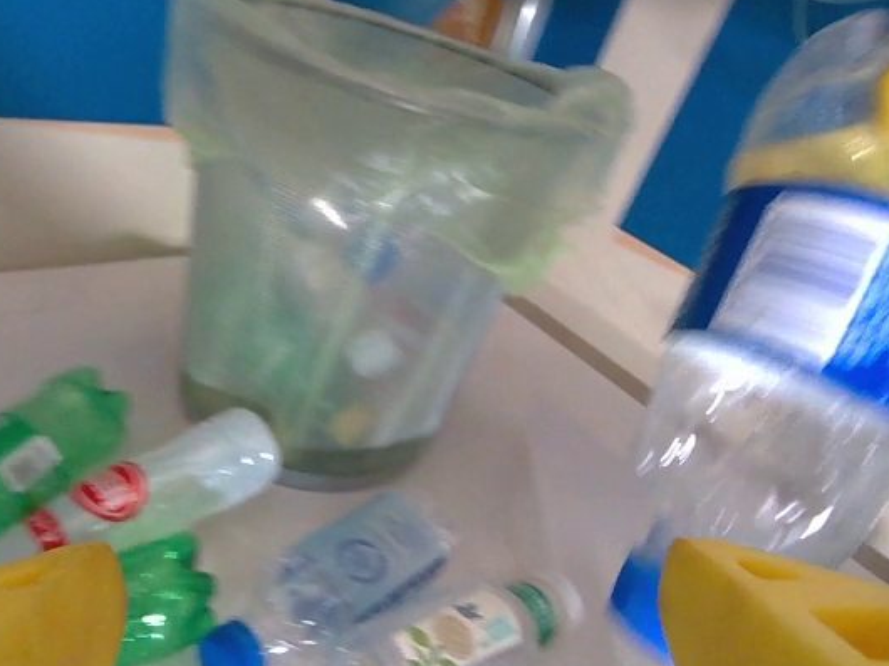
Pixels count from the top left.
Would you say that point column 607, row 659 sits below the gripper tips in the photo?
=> Yes.
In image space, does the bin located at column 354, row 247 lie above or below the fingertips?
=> Above.
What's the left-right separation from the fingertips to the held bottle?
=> Right by 3.5 inches.
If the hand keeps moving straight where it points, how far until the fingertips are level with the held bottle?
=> 2.2 inches.
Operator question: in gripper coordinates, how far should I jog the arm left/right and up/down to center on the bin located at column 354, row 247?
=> Left by 0.7 inches and down by 1.7 inches.
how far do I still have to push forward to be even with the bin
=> 10.8 inches.
